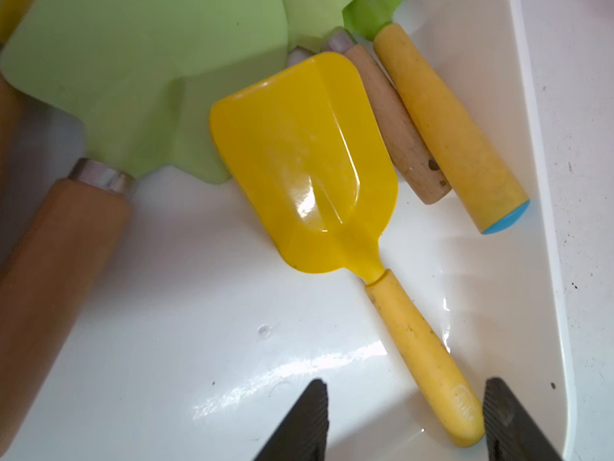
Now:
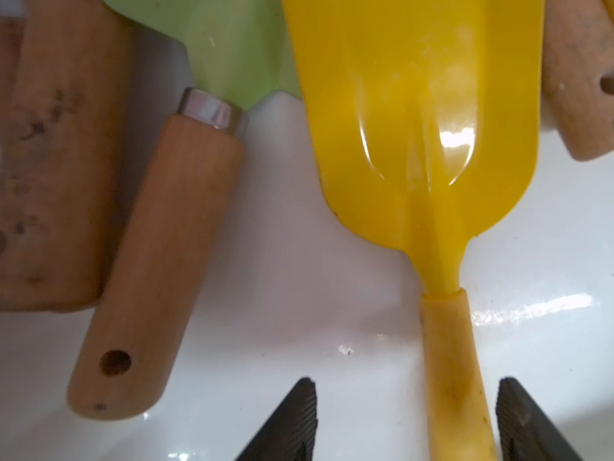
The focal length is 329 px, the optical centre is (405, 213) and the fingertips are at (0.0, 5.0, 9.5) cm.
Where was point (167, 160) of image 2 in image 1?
[59, 219]
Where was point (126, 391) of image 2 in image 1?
out of view
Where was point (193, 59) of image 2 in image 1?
[90, 135]
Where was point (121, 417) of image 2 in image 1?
out of view
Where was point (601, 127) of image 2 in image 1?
[434, 186]
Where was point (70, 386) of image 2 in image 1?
out of view
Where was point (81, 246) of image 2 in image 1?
out of view
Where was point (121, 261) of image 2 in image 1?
out of view
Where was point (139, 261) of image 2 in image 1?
[16, 310]
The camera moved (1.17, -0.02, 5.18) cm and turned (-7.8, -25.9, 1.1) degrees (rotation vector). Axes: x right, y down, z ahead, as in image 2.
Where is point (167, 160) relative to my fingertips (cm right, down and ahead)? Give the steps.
Same point in image 1: (59, 219)
Lens distortion: small
With the camera's turn undone = (59, 219) rotated by (7.8, 25.9, -1.1) degrees = (281, 181)
Disparity in x = 281 - 167 = 114 px
Pixels from centre = 281 - 405 = -124 px
Depth = (focal length * move right - pixels from centre * move ahead) / disparity = (329 * 1.17 - (-124) * 5.18) / 114 = (384.93 - (-642.32)) / 114 = 1027.25 / 114 = 9.0 cm
Right of the camera = (x - centre x) * depth / focal length = (167 - 405) * 9.0 / 329 = -6.5 cm
Down from the camera = (y - centre y) * depth / focal length = (160 - 213) * 9.0 / 329 = -1.4 cm
Offset = (right, down, depth) - fingertips = (-6.5, -1.4, 9.0) - (0.0, 5.0, 9.5) = (-6.5, -6.4, -0.5) cm
Between the fingers? no
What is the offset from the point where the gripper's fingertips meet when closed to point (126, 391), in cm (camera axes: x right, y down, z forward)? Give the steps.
Same point in image 1: out of view, so can't triangulate
Estimated depth ≈ 8.8 cm
Right of the camera ≈ -7.5 cm
Down from the camera ≈ 4.5 cm
Offset = (right, down, depth) - fingertips = (-7.5, 4.5, 8.8) - (0.0, 5.0, 9.5) = (-7.5, -0.5, -0.7) cm
Between the fingers? no
